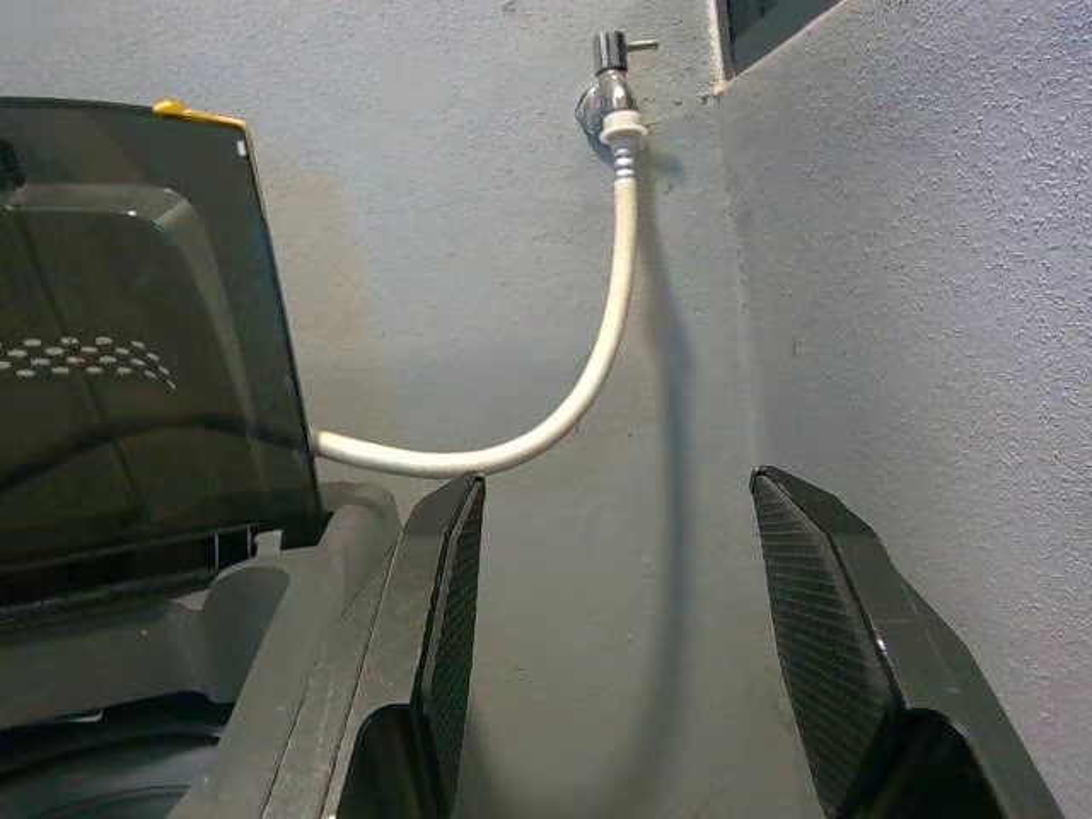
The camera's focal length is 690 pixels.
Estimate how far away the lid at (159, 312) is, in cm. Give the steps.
Real span: about 29.1 cm
Edge pixels: (159, 113), (159, 582)
Apparent span = 582 - 113 = 469 px
Depth = focal length * real span / apparent span = 690 * 29.1 / 469 = 42.8 cm
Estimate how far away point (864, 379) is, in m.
0.497
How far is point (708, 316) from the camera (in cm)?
62.0
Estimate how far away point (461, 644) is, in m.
0.085
